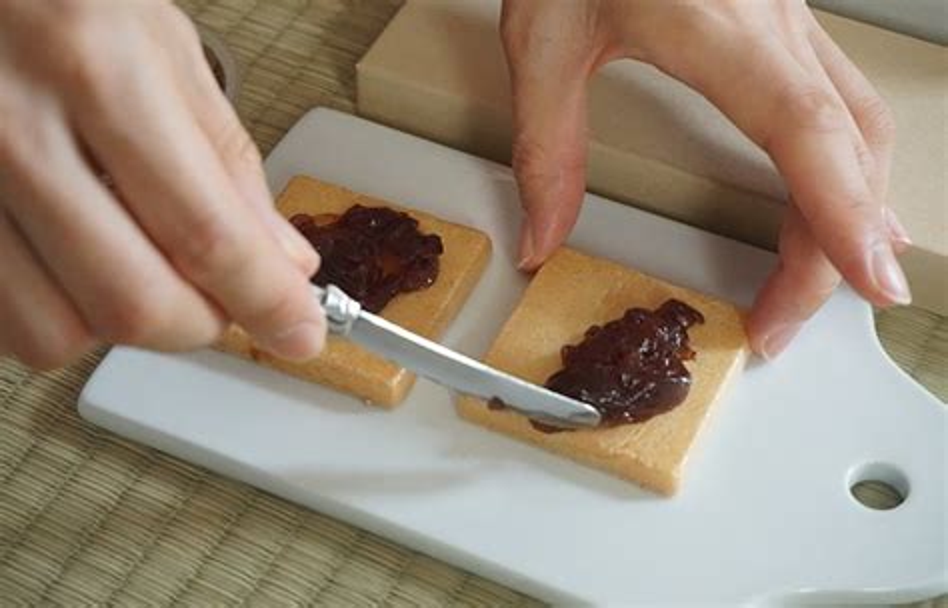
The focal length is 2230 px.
1. Are the camera and the toast slice at (567,323) separated by more than 90 cm? (yes/no)
no
2. Are the camera and the red bean paste at (631,365) separated by more than 100 cm? (yes/no)
no
3. Are the camera and the spot at (387,291) separated by more than 79 cm? (yes/no)
no
4. Are the camera and the butter knife separated by more than 30 cm? (yes/no)
yes
5. Are the camera and the spot at (469,279) separated by more than 100 cm? (yes/no)
no
6. Are the camera and the spot at (881,317) separated by more than 100 cm? (yes/no)
no
